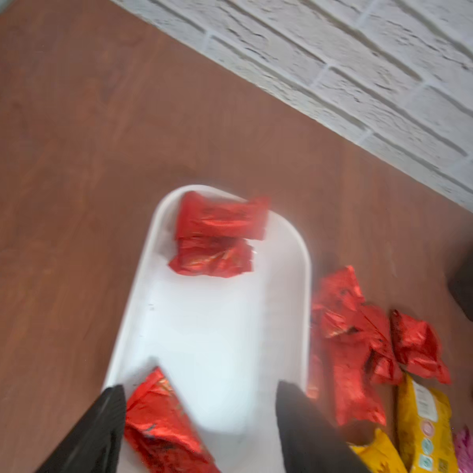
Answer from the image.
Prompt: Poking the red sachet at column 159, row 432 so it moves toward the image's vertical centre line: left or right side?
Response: left

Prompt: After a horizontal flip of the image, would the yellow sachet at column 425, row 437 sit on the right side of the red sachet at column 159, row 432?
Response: no

